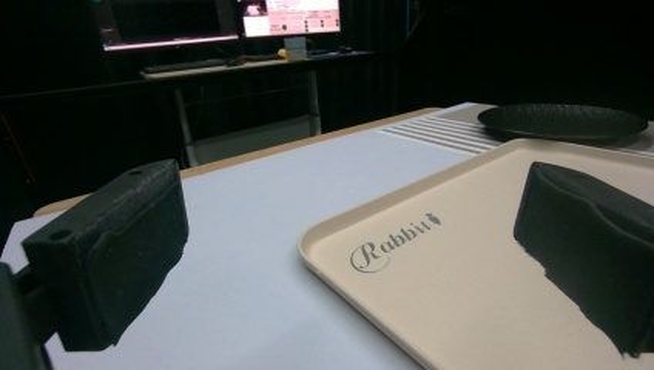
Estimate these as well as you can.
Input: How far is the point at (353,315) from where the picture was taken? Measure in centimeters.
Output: around 21.1 centimeters
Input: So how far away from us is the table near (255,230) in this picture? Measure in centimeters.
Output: around 31.6 centimeters
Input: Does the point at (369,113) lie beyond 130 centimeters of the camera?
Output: yes
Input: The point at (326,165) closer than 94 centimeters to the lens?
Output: yes
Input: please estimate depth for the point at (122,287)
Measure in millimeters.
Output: around 68 millimeters
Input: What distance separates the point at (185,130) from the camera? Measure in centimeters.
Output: around 160.5 centimeters
